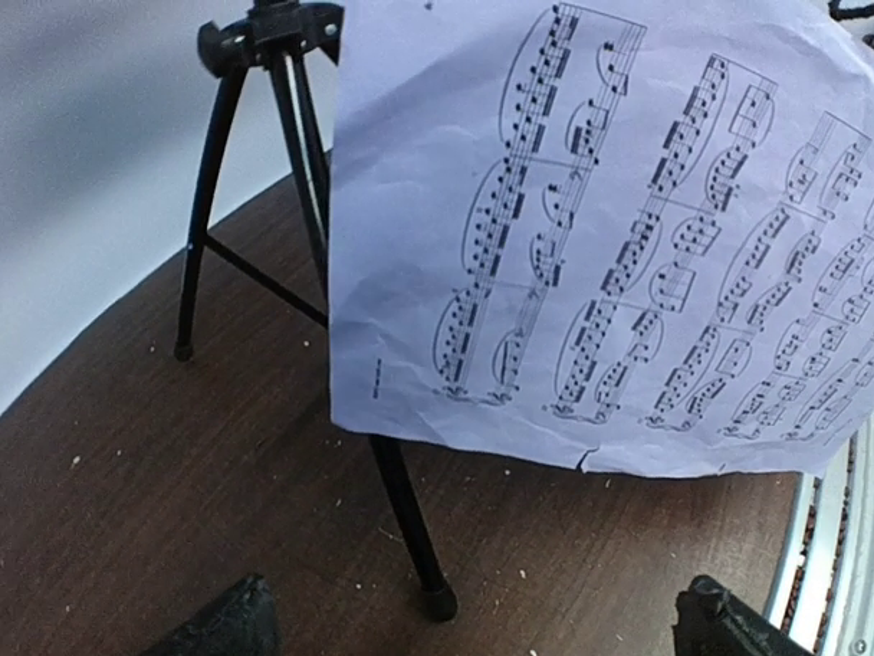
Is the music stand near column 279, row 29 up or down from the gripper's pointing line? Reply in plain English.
Move up.
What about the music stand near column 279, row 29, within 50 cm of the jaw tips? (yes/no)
yes
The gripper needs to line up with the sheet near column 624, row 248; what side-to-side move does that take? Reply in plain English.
Estimate: 4.8 cm right.
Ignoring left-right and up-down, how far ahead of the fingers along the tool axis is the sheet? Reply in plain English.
About 9.1 cm.
